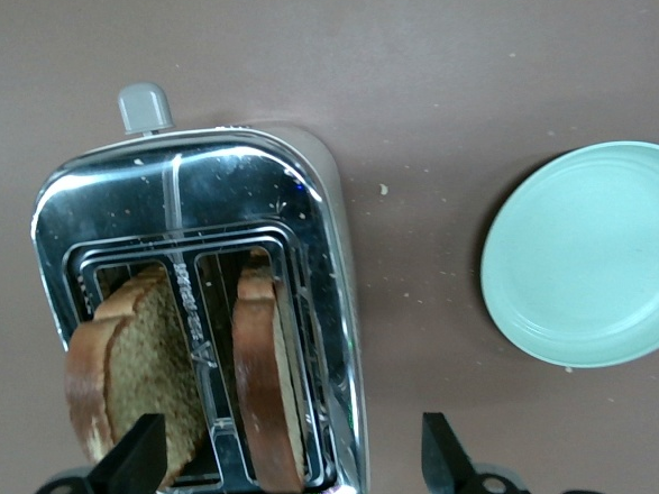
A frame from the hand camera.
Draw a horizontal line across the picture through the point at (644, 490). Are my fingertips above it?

Yes.

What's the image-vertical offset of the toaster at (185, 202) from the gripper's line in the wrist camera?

Up: 8.4 cm.

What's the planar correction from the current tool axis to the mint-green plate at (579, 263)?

Right: 23.7 cm, up: 3.8 cm.

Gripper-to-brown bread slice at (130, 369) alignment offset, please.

Left: 8.1 cm, up: 0.5 cm.

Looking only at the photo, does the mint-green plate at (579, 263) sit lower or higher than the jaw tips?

Higher.

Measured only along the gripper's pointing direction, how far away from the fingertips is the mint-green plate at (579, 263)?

Approximately 22.1 cm.

